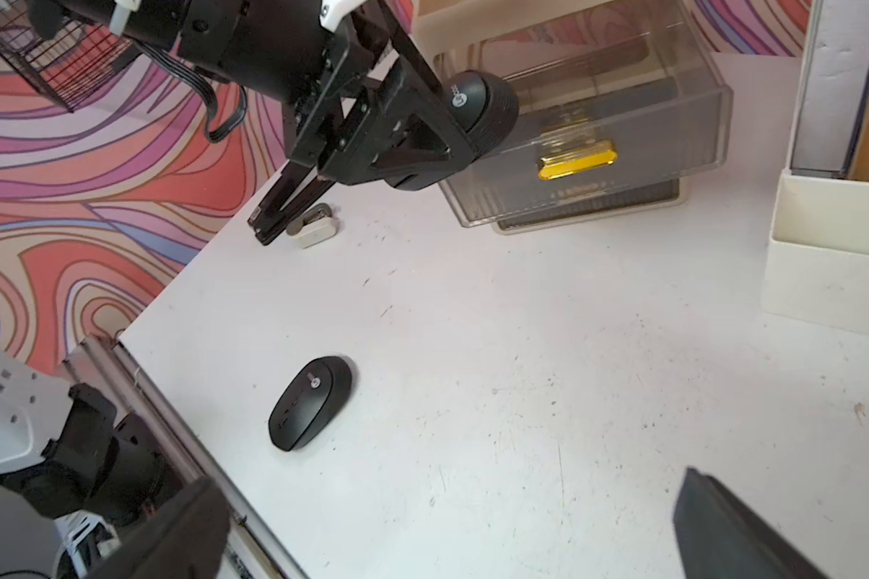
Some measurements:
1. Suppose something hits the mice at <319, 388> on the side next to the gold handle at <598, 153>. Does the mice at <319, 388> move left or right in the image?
left
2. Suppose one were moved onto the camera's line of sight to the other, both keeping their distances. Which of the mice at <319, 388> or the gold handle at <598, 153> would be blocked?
the mice
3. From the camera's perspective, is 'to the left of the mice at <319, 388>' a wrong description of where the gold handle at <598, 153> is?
yes
